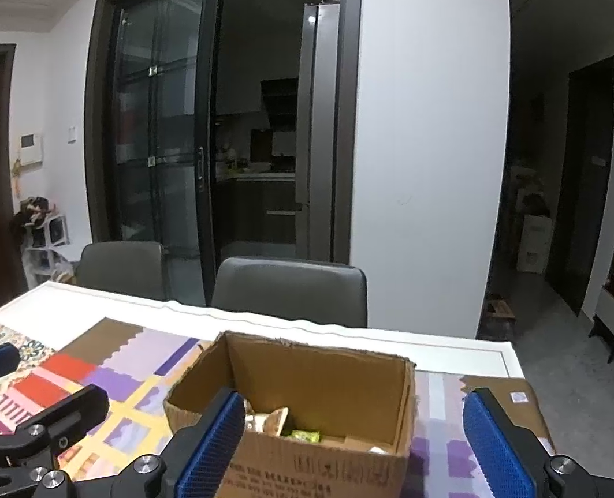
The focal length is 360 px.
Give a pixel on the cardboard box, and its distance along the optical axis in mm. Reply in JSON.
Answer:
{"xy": [311, 485], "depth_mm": 267}

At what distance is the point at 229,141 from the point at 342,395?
387.1 centimetres

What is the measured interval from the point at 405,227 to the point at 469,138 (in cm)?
44.2

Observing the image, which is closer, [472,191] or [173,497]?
[173,497]

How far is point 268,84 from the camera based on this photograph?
3381mm

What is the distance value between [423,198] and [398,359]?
1.07 m

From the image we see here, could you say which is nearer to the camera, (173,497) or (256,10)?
(173,497)

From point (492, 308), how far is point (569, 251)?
56.04 inches

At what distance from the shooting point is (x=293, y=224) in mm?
3556

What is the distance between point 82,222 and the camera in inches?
74.00

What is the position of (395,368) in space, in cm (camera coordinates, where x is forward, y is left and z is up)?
(36.7, -9.6, -13.1)

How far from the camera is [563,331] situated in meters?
1.95

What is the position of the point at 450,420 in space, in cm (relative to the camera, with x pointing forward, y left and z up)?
(44.3, -20.5, -24.8)

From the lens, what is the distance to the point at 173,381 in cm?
55.2

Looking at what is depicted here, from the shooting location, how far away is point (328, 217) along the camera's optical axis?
156.4 cm

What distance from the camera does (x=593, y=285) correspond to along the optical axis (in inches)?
76.58

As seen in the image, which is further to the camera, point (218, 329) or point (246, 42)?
point (246, 42)

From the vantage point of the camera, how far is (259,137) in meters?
3.81
